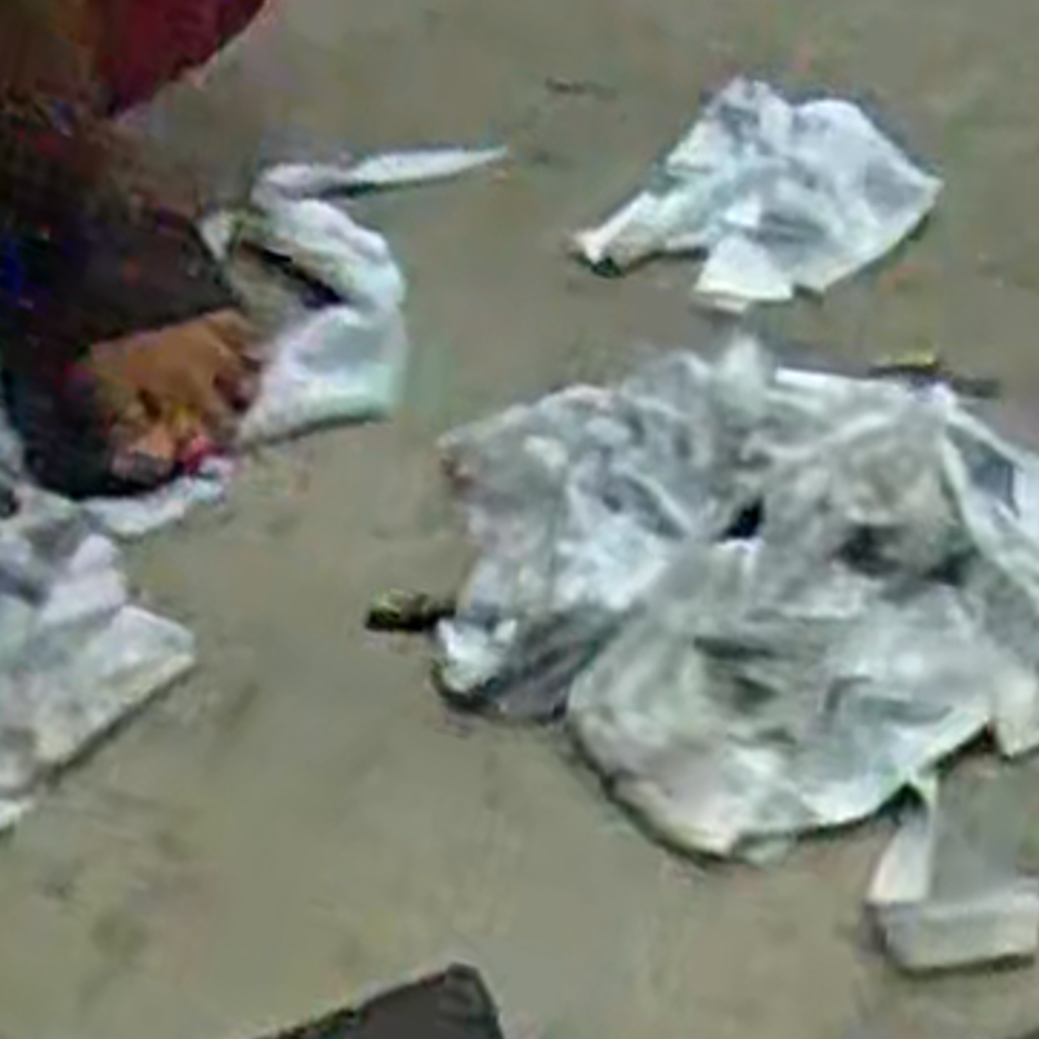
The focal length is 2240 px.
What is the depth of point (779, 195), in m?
1.303
